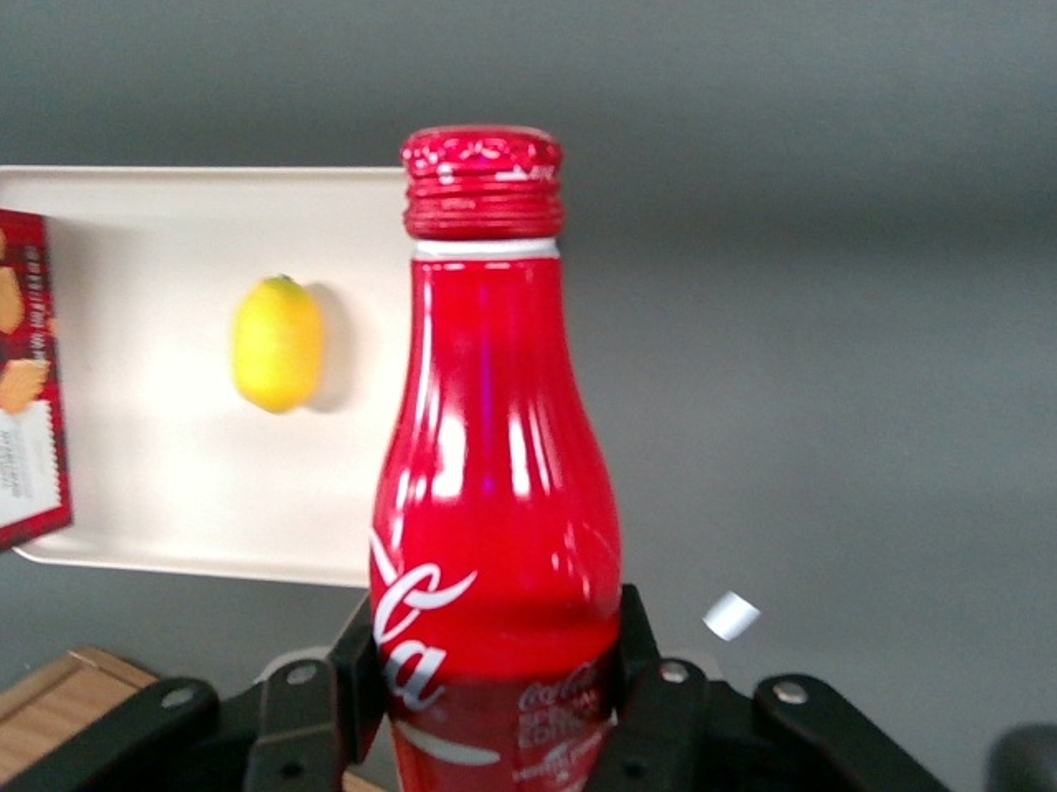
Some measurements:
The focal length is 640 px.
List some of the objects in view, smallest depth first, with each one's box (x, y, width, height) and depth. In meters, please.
- yellow lemon: [233, 276, 92, 136], 0.353 m
- small white block: [704, 592, 56, 50], 0.403 m
- red snack box: [0, 210, 73, 341], 0.405 m
- white rectangular tray: [0, 168, 411, 418], 0.425 m

